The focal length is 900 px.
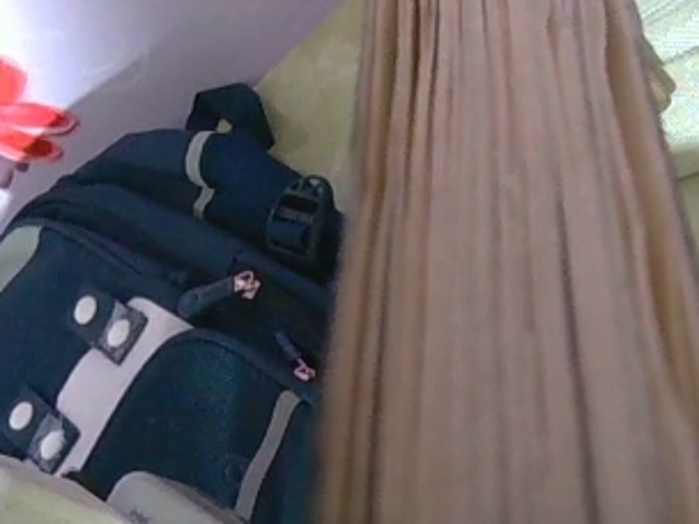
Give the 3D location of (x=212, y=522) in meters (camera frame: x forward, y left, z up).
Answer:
(0.198, 0.030, -0.058)

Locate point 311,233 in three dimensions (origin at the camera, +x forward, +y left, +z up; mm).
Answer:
(373, 15, 11)

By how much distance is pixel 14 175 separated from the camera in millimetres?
599

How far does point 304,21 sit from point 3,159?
0.676 ft

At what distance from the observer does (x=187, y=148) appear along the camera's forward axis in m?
0.465

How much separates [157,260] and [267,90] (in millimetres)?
163

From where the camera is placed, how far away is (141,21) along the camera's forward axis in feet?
1.814

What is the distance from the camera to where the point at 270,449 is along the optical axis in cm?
31.3

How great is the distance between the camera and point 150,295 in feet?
1.408

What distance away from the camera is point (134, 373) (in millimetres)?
409

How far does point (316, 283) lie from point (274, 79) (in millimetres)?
230

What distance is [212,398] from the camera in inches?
13.58

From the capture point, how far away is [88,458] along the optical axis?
38.8cm

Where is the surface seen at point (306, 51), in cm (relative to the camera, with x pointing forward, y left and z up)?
(55.0, 2.4, 12.3)

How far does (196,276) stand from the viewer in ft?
1.355

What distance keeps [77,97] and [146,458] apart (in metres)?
0.292
